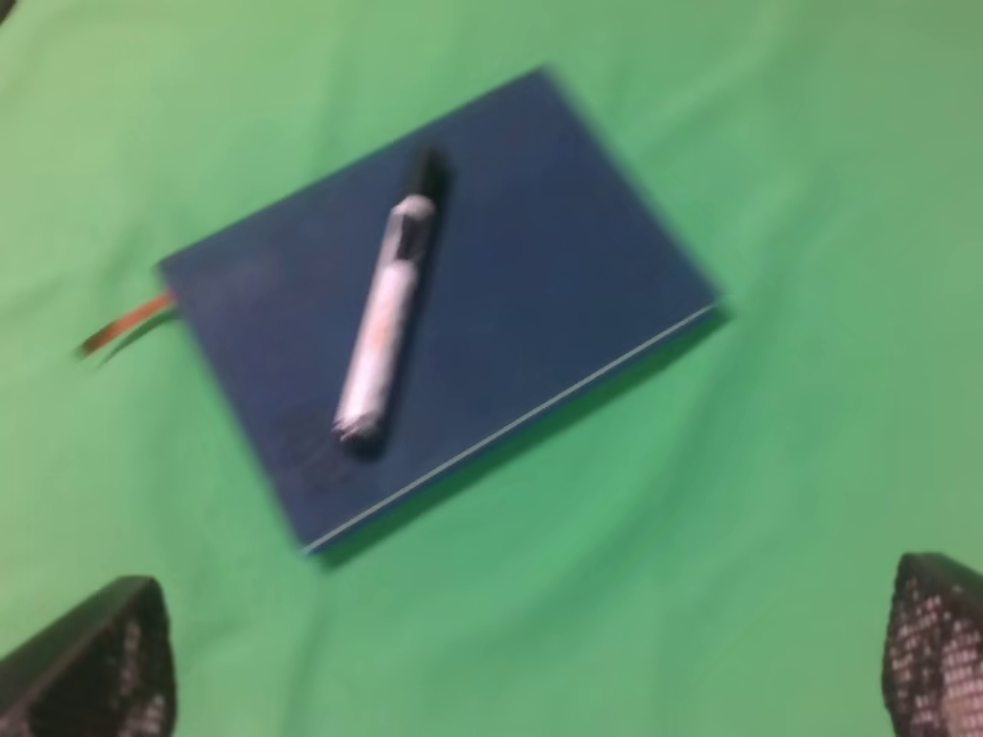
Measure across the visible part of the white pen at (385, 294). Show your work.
Physical size ≈ 2.0 cm
Endpoints: (370, 291), (412, 302)
Size in pixels = √((412 - 370)² + (302 - 291)²) = 43 px
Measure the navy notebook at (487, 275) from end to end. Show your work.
Physical size ≈ 20.7 cm
Endpoints: (234, 407), (636, 198)
Size in pixels = √((636 - 234)² + (407 - 198)²) = 453 px
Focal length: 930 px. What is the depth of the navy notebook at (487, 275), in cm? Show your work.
Depth = focal length × physical size / size in pixels = 930 × 20.7 / 453 = 42.5 cm
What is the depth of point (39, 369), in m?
0.427
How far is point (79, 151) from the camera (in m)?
0.475
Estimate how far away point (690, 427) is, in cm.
41.3
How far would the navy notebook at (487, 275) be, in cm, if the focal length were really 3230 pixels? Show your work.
Depth = focal length × physical size / size in pixels = 3230 × 20.7 / 453 = 147.6 cm
